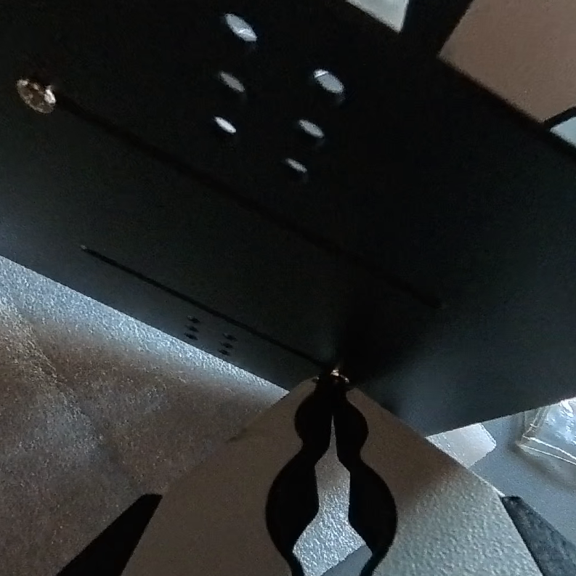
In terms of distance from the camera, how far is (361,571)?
149 millimetres

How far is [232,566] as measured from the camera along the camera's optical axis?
0.250 ft

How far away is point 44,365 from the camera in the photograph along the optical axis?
165 millimetres

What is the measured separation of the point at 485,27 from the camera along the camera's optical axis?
0.089m

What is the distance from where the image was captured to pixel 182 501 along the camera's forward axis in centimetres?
9.1

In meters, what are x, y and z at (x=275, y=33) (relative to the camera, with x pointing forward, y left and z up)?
(0.066, 0.001, 0.023)

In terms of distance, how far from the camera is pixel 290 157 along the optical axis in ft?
0.266

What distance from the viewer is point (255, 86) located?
0.241 feet

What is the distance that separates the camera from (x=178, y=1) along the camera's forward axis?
69 mm

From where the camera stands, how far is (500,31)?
0.291 ft
